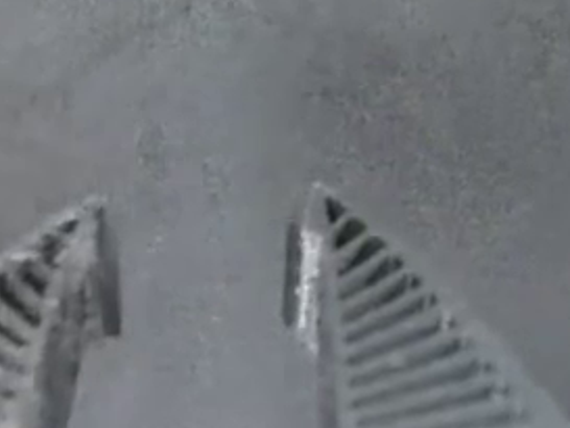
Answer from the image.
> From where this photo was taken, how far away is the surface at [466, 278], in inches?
The depth is 8.0 in.
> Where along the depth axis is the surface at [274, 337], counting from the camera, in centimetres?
Close to 19.7 cm.
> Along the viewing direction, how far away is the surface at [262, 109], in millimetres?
I'd say 195 mm.
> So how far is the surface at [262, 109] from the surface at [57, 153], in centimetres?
Close to 4.3 cm.
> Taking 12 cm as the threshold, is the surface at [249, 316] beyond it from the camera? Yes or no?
yes
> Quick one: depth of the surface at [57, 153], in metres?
Around 0.188 m.
